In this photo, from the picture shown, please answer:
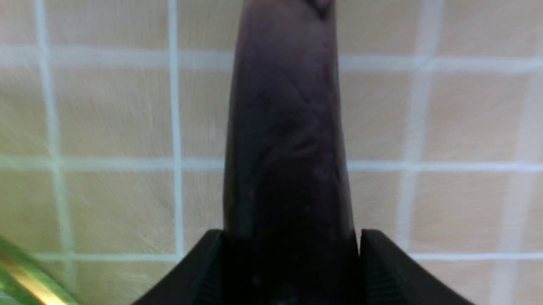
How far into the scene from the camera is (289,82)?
0.099 m

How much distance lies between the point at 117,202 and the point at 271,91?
81 mm

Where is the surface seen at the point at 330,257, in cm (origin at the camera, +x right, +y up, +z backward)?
(1.3, -2.4, -9.6)

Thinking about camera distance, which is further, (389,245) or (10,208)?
(10,208)

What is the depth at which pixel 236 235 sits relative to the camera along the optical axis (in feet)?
0.323

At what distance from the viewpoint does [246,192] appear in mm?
98

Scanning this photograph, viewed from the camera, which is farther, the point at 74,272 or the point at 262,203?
the point at 74,272

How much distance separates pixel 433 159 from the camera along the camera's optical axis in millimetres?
143

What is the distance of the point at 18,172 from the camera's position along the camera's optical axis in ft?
0.466

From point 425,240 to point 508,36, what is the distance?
3.11 inches

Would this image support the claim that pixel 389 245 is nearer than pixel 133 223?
Yes

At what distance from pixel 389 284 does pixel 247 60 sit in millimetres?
66

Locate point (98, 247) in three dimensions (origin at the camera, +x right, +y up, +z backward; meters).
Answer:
(-0.070, -0.034, -0.149)

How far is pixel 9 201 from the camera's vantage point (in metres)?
0.146

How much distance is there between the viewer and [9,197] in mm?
146

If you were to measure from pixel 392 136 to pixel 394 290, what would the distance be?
0.224 ft

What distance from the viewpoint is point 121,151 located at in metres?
0.139

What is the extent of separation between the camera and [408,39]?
5.18 inches

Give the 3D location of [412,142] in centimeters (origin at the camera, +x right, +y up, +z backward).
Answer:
(4.9, 0.6, -14.1)

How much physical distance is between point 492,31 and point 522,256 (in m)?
0.088

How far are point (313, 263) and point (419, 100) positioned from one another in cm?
7.6
